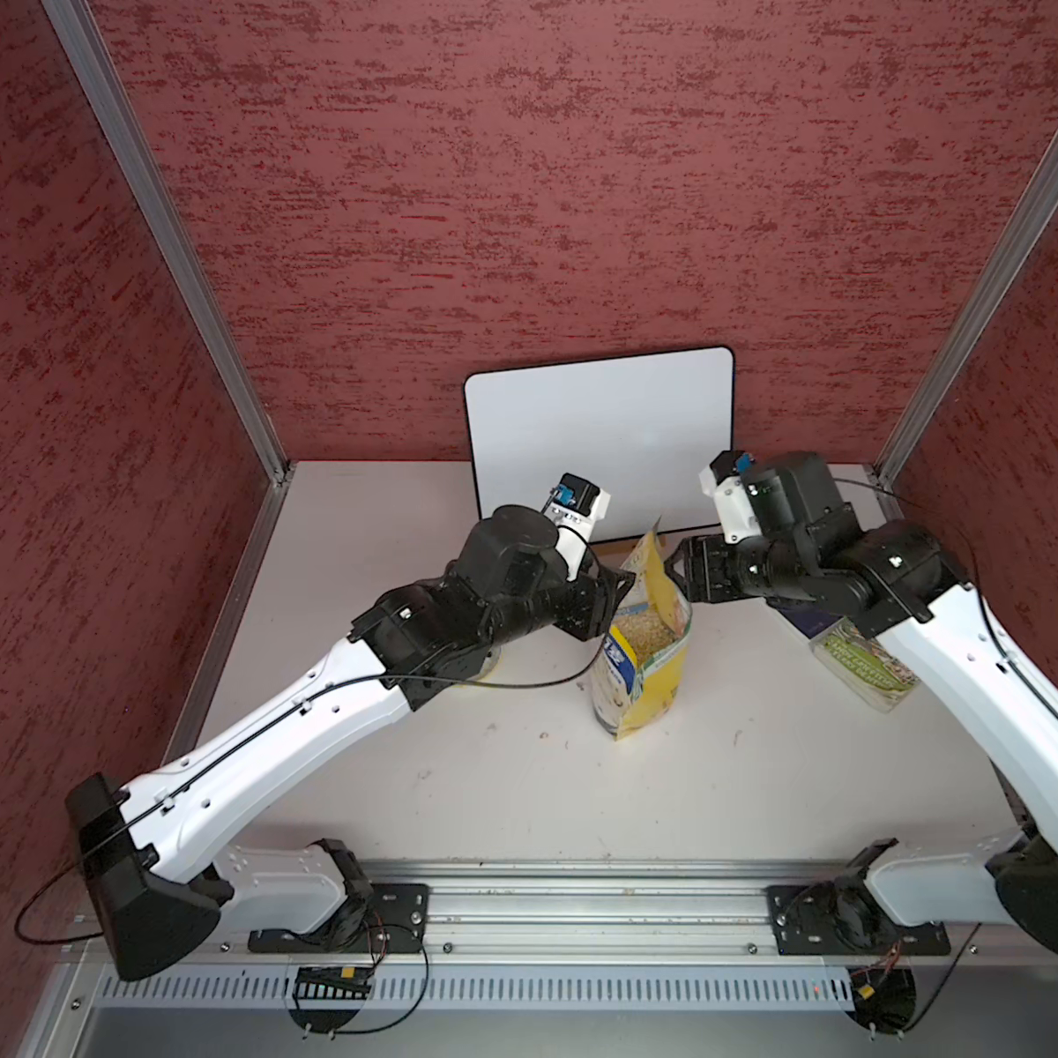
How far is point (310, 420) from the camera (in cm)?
119.3
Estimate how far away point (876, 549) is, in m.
0.469
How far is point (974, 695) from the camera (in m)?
0.433
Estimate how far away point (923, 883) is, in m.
0.574
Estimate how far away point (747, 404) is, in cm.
115.9
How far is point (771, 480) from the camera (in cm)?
52.0
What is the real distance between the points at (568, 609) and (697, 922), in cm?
46.2
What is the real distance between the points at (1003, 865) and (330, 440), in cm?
114.9
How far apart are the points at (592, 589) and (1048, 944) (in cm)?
41.2
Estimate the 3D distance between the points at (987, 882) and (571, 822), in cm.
46.9
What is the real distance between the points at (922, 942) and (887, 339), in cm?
86.2
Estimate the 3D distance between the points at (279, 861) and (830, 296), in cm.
103.2
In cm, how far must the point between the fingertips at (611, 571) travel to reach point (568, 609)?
10.7
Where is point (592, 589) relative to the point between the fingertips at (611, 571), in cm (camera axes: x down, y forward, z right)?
0.8, -10.7, -2.6
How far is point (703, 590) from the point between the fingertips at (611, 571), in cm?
11.1
